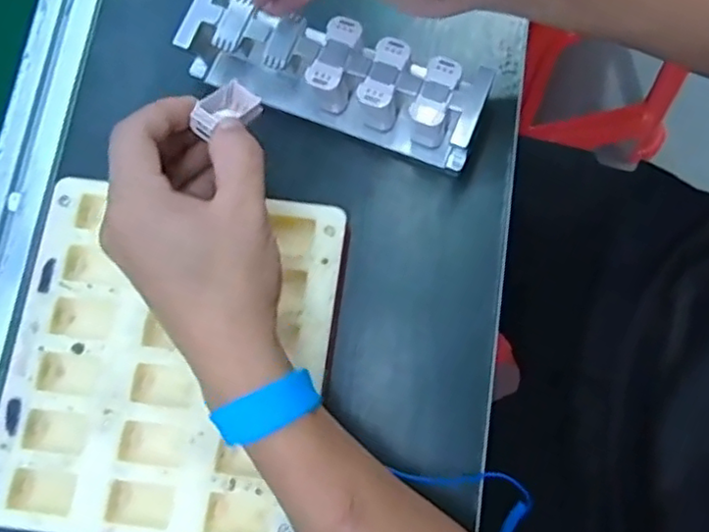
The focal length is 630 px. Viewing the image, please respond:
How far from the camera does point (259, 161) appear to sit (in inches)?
12.14

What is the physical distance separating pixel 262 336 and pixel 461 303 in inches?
6.05

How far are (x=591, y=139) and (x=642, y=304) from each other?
24.34 inches

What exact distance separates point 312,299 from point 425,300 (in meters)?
0.077

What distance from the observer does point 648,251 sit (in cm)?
44.1

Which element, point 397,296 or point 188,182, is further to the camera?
point 397,296

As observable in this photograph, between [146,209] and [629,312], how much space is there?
0.332 m

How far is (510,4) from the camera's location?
33.2 cm

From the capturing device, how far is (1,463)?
37.1 cm

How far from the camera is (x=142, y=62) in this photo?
47.1cm

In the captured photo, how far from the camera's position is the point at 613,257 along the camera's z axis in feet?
1.500

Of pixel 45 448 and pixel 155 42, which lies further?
pixel 155 42

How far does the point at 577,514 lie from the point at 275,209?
11.21 inches

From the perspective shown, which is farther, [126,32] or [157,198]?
[126,32]

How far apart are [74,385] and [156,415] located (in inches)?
2.01

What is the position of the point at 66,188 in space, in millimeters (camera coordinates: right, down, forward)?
(-173, -47, 399)

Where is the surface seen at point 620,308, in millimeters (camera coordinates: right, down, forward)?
(195, 32, 442)

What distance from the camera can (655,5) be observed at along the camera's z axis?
0.317 meters

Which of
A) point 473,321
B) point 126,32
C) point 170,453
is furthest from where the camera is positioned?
point 126,32

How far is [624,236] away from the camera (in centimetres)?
45.6

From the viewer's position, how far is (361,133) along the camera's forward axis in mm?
402

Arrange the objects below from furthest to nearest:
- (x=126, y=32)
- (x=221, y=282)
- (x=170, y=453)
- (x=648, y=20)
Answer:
1. (x=126, y=32)
2. (x=170, y=453)
3. (x=648, y=20)
4. (x=221, y=282)

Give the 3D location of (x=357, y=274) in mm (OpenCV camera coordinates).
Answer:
(3, 5, 408)
